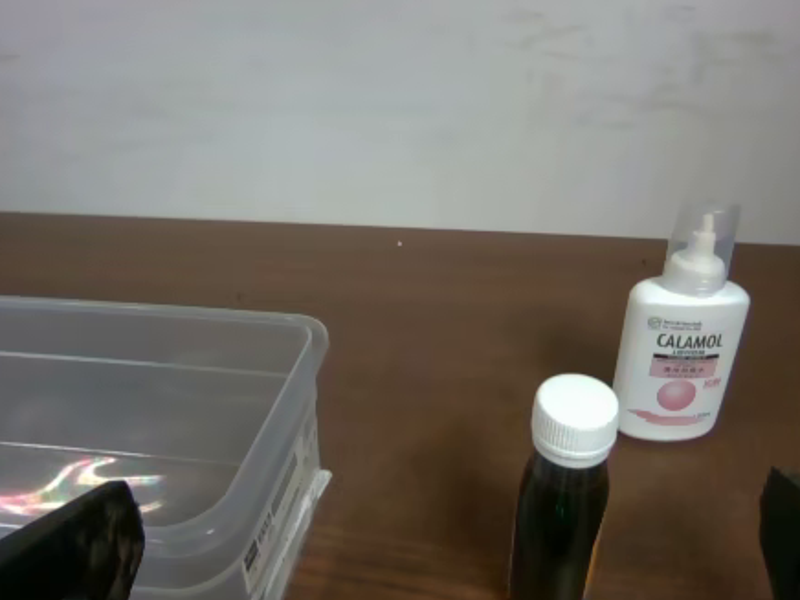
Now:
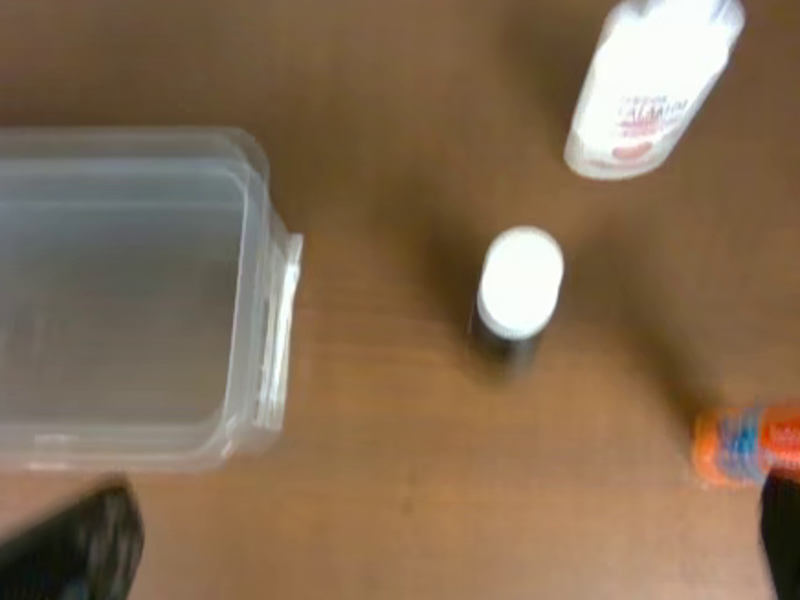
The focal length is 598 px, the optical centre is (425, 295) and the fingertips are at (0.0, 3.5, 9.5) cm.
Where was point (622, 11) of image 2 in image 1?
[644, 283]
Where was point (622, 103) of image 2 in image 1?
[660, 330]
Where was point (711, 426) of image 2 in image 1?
out of view
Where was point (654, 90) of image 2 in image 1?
[687, 316]
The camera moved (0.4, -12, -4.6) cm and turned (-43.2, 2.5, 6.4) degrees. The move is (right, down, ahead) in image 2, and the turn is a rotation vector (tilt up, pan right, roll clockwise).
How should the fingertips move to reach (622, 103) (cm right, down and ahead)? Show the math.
Match in image 1: (660, 330)
Lens distortion: small
With the camera's turn undone = (660, 330) rotated by (43.2, -2.5, -6.4) degrees = (671, -237)
Shift in y = -237 - 103 = -340 px
Pixels from centre = -237 - 295 = -532 px
Depth = (focal length * move down - pixels from centre * move ahead) / shift = (598 * (-12) - (-532) * (-4.6)) / (-340) = (-7176 - 2447.2) / (-340) = -9623.2 / (-340) = 28.3 cm
Right of the camera = (x - centre x) * depth / focal length = (622 - 425) * 28.3 / 598 = 9.3 cm
Down from the camera = (y - centre y) * depth / focal length = (103 - 295) * 28.3 / 598 = -9.1 cm
Offset = (right, down, depth) - fingertips = (9.3, -9.1, 28.3) - (0.0, 3.5, 9.5) = (9.3, -12.6, 18.8) cm
Is that point where the fingertips would close? no
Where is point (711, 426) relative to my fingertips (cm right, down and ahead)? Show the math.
Match in image 1: out of view, so can't triangulate
Depth by eye ~ 30.7 cm
Right of the camera = (x - centre x) * depth / focal length = (711 - 425) * 30.7 / 598 = 14.7 cm
Down from the camera = (y - centre y) * depth / focal length = (426 - 295) * 30.7 / 598 = 6.7 cm
Offset = (right, down, depth) - fingertips = (14.7, 6.7, 30.7) - (0.0, 3.5, 9.5) = (14.7, 3.2, 21.2) cm
Is that point where the fingertips would close? no
